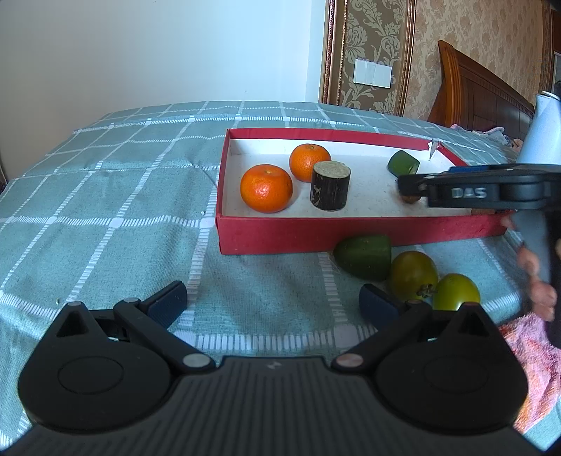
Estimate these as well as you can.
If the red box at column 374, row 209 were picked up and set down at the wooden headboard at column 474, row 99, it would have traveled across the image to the right.
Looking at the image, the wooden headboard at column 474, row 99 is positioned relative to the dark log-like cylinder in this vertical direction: up.
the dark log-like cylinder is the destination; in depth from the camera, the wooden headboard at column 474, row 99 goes closer
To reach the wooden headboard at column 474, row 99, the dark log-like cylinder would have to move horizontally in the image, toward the right.
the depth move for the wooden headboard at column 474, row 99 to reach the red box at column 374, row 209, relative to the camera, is closer
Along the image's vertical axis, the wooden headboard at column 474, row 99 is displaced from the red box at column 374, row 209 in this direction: up.
